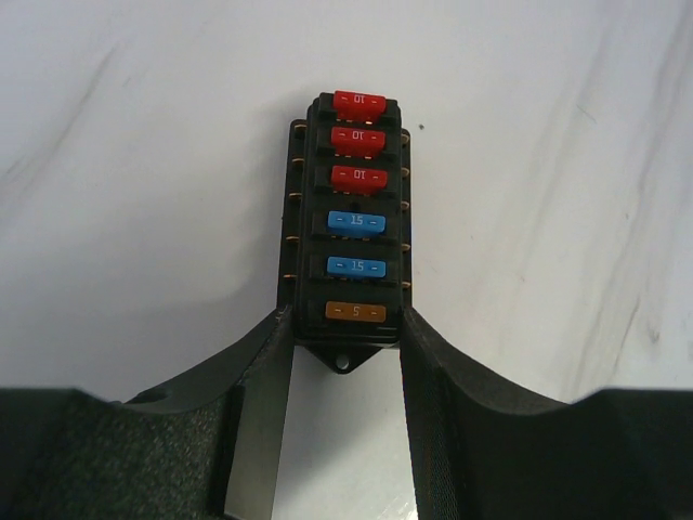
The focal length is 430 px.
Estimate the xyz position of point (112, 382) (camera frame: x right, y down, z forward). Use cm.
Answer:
(-8.2, 4.2, 14.7)

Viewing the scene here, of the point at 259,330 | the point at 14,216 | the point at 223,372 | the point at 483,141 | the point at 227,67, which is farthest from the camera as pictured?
the point at 483,141

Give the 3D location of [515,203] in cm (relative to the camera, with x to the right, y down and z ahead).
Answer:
(8.2, -2.8, 20.4)

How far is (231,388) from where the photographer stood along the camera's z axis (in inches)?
2.85

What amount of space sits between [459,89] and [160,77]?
0.140 m

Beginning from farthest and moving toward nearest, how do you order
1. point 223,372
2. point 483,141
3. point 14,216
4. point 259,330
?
point 483,141 → point 14,216 → point 259,330 → point 223,372

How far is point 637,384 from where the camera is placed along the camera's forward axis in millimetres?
196

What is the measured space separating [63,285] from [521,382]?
7.32 inches

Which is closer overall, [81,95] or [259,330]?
[259,330]

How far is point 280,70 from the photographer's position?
0.191 meters

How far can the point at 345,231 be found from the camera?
0.144 m

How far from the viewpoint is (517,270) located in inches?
7.70

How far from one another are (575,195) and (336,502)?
0.181 meters

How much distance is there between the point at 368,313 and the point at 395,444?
0.210 feet

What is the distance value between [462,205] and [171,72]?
0.461 ft

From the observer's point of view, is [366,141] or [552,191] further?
[552,191]

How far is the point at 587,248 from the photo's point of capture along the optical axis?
0.682ft

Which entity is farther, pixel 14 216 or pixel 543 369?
pixel 543 369

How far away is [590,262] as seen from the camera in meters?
0.206

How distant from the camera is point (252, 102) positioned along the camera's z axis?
184 millimetres

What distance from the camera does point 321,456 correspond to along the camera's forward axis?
0.516 ft

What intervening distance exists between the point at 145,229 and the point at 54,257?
32 mm

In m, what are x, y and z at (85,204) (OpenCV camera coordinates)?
(-0.099, -0.022, 0.159)
